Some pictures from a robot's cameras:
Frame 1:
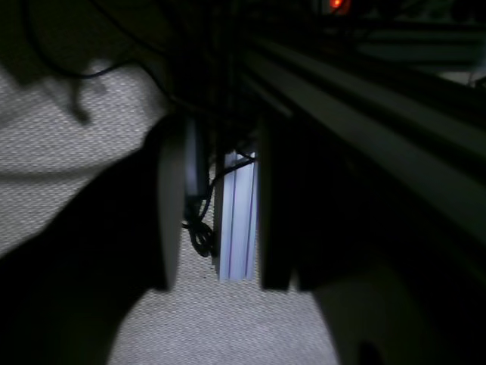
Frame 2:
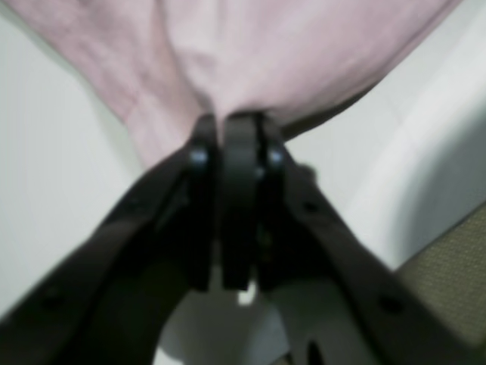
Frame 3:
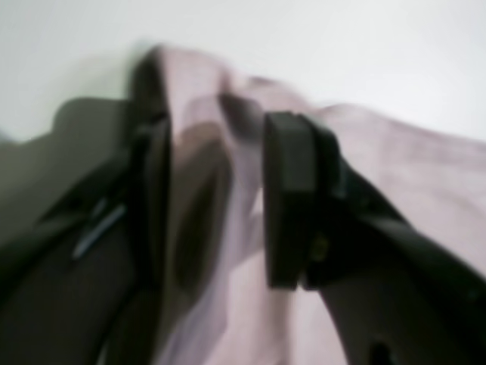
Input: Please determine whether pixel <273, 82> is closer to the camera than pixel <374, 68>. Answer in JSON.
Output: {"estimate": true}
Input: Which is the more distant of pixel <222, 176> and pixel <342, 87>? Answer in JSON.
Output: {"estimate": "pixel <342, 87>"}
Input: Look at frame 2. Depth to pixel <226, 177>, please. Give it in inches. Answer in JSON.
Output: {"estimate_in": 3.9}
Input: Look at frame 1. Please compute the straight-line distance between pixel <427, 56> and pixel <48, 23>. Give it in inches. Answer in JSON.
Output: {"estimate_in": 21.5}
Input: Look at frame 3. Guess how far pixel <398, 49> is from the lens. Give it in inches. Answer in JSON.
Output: {"estimate_in": 7.7}
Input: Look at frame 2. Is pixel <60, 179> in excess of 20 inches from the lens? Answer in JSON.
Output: {"estimate": false}
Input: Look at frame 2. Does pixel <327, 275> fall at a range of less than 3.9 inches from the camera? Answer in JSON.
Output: {"estimate": true}
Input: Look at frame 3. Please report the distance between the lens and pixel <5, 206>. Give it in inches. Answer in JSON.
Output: {"estimate_in": 5.0}
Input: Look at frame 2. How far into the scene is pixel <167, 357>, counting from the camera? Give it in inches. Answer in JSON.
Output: {"estimate_in": 7.4}
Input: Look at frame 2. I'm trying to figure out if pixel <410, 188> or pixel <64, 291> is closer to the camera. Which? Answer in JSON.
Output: {"estimate": "pixel <64, 291>"}
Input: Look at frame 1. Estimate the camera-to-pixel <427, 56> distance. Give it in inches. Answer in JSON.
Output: {"estimate_in": 23.4}
